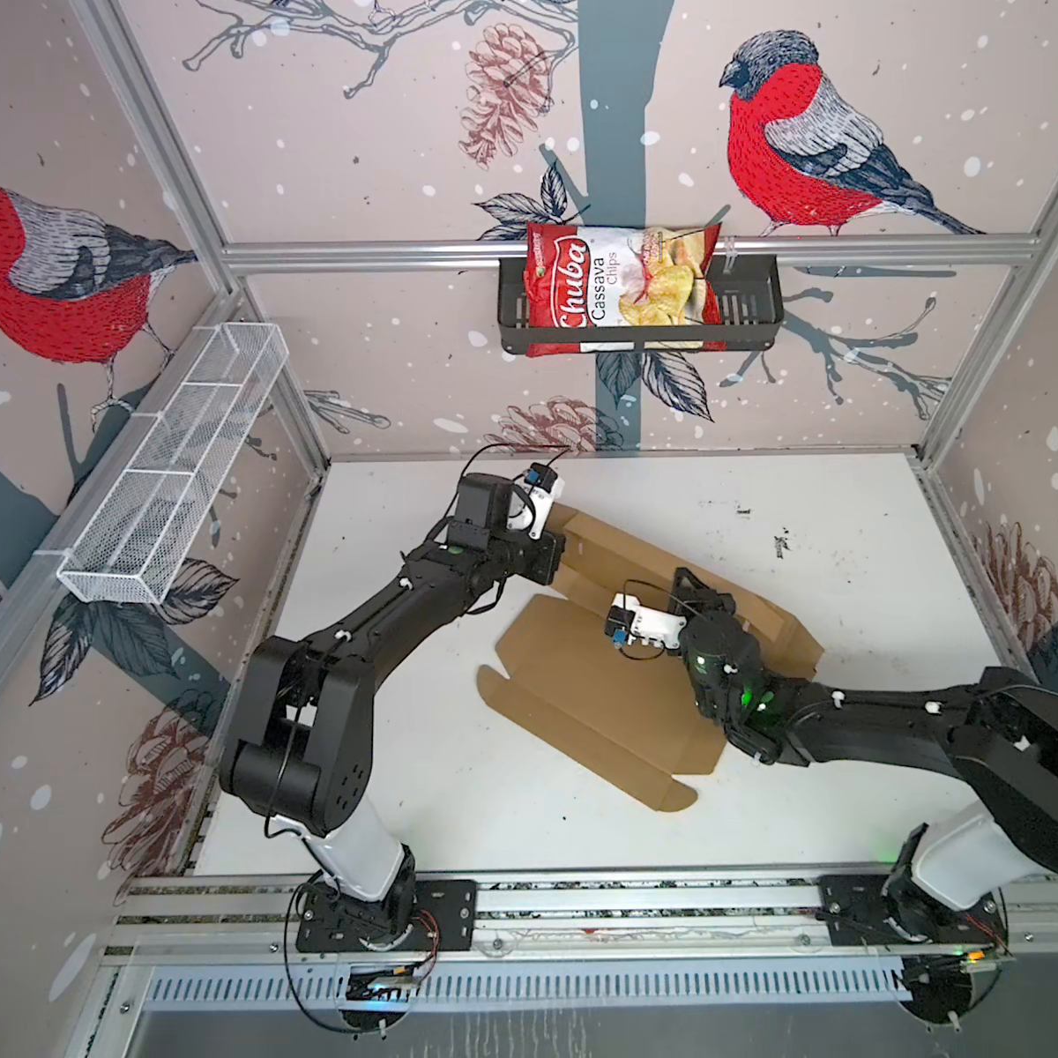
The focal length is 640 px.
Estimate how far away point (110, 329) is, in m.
0.767
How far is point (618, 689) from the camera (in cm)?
93.3
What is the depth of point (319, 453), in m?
1.243
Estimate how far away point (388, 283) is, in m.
1.013
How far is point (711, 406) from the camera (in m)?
1.212
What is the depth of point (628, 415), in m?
1.220
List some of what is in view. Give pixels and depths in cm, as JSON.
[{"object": "white wire mesh basket", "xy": [138, 544], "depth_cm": 71.0}]
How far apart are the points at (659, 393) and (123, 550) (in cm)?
84.2
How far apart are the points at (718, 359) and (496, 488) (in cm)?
57.7
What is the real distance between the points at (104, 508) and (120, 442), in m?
0.103
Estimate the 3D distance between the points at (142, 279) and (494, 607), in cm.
61.5
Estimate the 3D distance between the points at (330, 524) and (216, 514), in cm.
20.7
